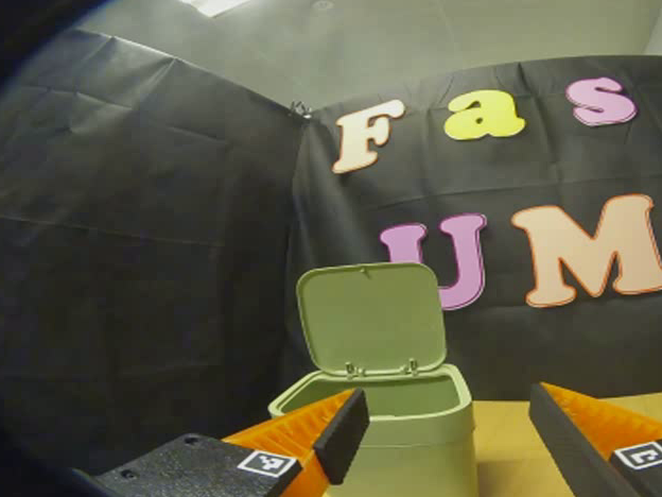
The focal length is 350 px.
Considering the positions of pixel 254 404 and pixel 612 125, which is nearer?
pixel 612 125

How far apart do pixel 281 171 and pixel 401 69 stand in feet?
4.51

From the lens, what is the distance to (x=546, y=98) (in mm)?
677

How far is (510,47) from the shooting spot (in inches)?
58.84

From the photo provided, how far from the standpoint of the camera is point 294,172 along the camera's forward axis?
1.19 m

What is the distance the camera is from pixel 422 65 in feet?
5.94

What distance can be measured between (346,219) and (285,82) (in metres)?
1.73

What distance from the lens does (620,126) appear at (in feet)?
1.75

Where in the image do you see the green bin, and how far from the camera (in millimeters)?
[407,452], 253 millimeters

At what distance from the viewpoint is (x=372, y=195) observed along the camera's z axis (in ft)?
3.13

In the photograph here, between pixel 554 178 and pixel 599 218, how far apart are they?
155mm

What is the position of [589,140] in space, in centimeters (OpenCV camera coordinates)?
(58.9, -31.3, 58.4)

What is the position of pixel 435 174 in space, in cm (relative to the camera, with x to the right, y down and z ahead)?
(26.6, -22.4, 83.0)

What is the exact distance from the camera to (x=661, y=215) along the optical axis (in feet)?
1.44

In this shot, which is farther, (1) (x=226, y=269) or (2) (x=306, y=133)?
(2) (x=306, y=133)

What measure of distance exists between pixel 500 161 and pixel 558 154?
0.494 feet

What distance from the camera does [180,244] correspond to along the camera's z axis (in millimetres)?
832

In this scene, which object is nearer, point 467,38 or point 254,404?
point 254,404
